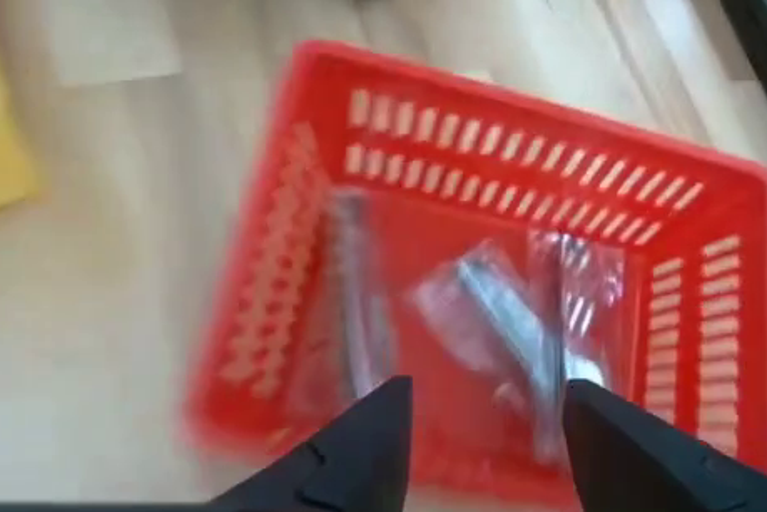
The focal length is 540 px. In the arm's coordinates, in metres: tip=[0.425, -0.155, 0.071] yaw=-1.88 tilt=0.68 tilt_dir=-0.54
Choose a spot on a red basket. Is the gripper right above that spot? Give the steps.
Red basket: at (403, 131)
Spot straight below the gripper: (437, 427)
Gap right in the image ≈ -0.018 m
Gap up in the image ≈ 0.089 m
Image right, in the arm's axes = (cos(yaw), sin(yaw)) = (cos(-1.88), sin(-1.88)) = (-0.304, -0.953)
Image up, in the arm's axes = (-sin(yaw), cos(yaw)) = (0.953, -0.304)
Move = gap right * image right + gap up * image up = -0.018 * (-0.304, -0.953) + 0.089 * (0.953, -0.304) = (0.090, -0.010) m
Goal = tip + move = (0.425, -0.155) + (0.090, -0.010) = (0.515, -0.165) m
Length of the move = sqrt(0.090^2 + (-0.010)^2) = 0.091 m
Lined up (within 0.02 m)? 0.091 >= 0.02, so no
